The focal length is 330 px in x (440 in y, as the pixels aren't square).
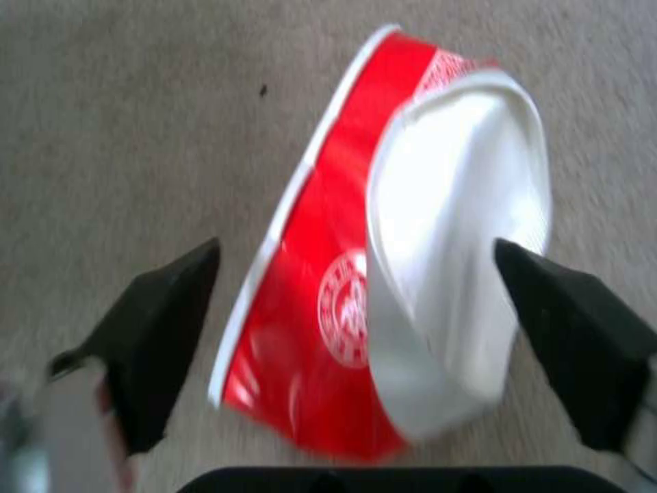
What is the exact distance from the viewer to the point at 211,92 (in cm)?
16.6

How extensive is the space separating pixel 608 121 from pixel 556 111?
0.87 inches

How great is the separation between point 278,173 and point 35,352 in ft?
0.384

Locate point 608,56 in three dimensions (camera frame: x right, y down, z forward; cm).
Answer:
(13.1, -6.7, 15.3)

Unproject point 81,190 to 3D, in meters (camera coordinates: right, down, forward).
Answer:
(-0.117, -0.021, 0.157)

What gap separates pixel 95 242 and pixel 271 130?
0.088 meters

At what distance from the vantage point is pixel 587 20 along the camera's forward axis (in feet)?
0.514

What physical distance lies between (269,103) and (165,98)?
5.4 cm

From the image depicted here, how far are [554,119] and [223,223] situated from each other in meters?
0.157

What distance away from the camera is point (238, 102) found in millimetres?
163

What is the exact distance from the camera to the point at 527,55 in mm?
158

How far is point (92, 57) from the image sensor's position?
7.08 inches

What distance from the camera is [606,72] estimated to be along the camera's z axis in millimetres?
152

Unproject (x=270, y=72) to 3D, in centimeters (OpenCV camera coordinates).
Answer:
(-2.9, -6.6, 16.6)

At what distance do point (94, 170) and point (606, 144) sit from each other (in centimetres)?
23.8

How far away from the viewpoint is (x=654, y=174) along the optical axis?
0.459ft

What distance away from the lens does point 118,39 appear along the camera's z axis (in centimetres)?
18.2

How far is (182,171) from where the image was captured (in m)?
0.156
